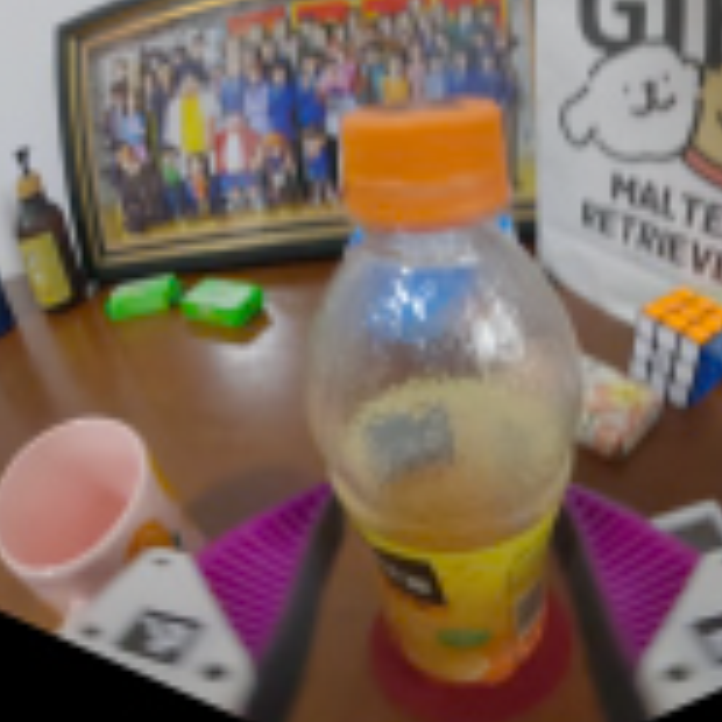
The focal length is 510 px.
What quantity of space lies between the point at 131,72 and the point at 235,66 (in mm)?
146

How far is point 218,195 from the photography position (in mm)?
553

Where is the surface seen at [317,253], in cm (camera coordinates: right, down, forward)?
(-5.1, -11.9, 56.4)

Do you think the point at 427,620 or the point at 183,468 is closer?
the point at 427,620

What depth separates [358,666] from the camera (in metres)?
0.204

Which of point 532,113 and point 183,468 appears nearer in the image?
point 183,468

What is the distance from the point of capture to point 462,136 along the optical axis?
0.078 m

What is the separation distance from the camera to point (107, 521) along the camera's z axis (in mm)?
250

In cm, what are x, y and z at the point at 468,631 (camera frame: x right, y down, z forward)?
(3.0, 8.9, 14.6)

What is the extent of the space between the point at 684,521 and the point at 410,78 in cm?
47.8

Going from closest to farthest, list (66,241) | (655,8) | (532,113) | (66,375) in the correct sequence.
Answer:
(655,8) → (66,375) → (532,113) → (66,241)

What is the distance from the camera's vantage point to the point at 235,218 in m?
0.565

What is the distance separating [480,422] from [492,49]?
1.663ft

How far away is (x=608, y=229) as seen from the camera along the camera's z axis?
36.6 centimetres

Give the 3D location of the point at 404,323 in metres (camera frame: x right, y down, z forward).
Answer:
(0.008, -0.007, 0.091)

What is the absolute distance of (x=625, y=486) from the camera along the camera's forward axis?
0.258 m

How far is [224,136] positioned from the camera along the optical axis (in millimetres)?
522

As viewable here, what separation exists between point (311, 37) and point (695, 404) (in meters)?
0.508

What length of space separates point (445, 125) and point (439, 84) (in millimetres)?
474

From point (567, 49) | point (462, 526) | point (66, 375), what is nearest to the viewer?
point (462, 526)

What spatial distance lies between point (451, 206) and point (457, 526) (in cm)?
6.5

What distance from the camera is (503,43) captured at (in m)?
0.448

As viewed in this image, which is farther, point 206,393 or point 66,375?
point 66,375
